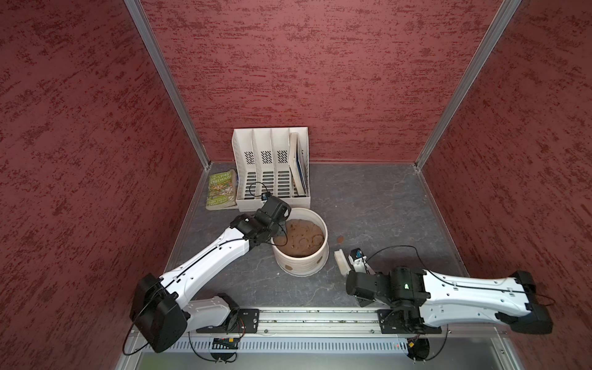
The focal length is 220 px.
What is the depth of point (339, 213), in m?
1.044
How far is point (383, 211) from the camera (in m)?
1.051
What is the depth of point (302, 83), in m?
0.916
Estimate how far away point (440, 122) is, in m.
1.045
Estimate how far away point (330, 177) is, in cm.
117.4
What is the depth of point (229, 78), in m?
0.907
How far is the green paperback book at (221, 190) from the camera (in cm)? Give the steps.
Opposite edges: (207, 191), (235, 189)
True span ≈ 13.8 cm
Span in the image = √((235 − 207)² + (191 − 189)²) = 28 px
Depth = focal length × true span ÷ span in the image = 220 × 13.8 ÷ 28 = 108.4 cm
